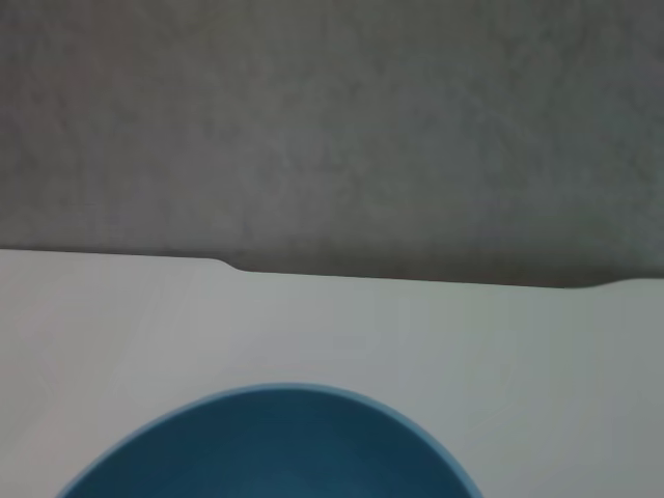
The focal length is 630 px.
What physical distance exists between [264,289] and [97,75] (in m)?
0.277

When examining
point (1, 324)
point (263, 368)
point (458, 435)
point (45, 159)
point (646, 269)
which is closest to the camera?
point (458, 435)

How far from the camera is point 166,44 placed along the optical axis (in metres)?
0.589

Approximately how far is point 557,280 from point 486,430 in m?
0.229

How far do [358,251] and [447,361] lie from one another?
0.632 feet

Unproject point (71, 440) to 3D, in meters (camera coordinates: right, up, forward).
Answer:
(-0.175, -0.124, 0.414)

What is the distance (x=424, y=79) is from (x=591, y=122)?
13.5 cm

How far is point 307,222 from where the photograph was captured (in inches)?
24.41

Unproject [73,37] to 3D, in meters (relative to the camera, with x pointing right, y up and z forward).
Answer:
(-0.261, 0.209, 0.624)

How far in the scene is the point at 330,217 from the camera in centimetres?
60.8

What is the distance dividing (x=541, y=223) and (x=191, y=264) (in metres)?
0.355

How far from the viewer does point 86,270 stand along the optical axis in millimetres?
692

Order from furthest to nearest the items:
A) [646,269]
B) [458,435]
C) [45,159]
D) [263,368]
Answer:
[45,159]
[646,269]
[263,368]
[458,435]

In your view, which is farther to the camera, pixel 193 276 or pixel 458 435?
pixel 193 276

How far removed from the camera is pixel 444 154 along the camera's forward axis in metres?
0.539

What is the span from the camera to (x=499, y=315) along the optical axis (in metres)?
0.498

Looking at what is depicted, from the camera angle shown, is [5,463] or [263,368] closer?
[5,463]

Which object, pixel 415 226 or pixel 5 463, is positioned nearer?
pixel 5 463

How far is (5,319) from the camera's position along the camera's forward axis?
60.5 centimetres

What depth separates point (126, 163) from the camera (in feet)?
2.202

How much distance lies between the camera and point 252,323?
0.534 m

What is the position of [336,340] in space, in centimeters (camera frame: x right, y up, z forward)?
(-0.2, -7.1, 49.0)

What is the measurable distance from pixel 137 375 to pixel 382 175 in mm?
266
